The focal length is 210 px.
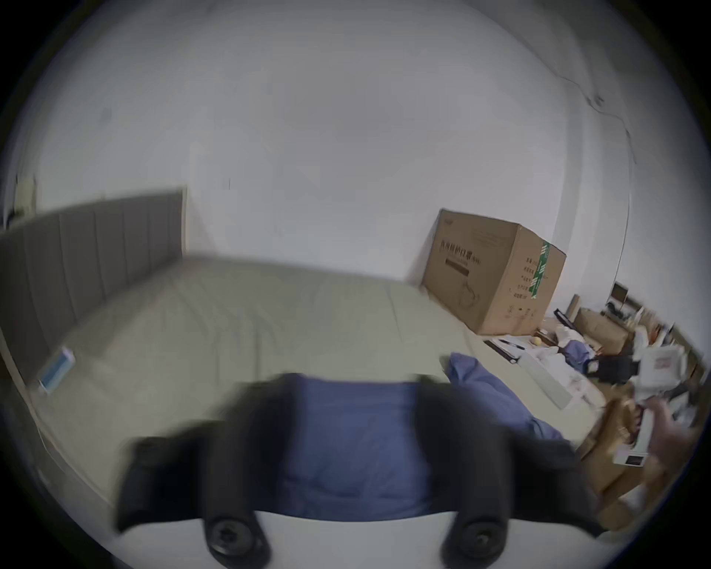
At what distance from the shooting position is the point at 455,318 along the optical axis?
0.914m

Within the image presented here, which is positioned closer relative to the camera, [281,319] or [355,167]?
[281,319]

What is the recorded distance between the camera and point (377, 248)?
1.221 m

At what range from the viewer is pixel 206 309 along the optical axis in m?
0.562

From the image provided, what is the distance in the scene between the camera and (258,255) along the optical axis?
3.644ft

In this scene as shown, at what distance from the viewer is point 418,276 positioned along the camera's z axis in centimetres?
134.1

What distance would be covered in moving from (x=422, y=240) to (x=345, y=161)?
0.658m

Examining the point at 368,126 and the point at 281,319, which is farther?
the point at 368,126

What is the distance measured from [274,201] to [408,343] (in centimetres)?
95.2

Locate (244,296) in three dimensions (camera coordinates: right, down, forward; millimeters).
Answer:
(-404, 42, 695)

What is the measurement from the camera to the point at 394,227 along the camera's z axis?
1.189 meters

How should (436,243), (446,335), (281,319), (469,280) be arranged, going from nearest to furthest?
(281,319) < (446,335) < (469,280) < (436,243)

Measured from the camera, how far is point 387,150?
3.297 ft

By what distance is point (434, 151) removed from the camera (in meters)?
1.038

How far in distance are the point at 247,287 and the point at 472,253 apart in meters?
1.012

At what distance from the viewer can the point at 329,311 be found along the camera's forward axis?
742 mm

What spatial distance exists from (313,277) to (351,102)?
988 millimetres

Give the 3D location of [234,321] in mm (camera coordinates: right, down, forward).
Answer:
(-361, 107, 552)

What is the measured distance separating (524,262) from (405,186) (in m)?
0.755

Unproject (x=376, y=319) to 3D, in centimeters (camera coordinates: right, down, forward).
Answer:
(7.5, 12.6, 76.1)

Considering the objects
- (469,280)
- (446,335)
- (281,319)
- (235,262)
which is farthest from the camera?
(235,262)

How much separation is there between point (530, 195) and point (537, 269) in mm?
1053

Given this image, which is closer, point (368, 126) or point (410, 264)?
point (368, 126)
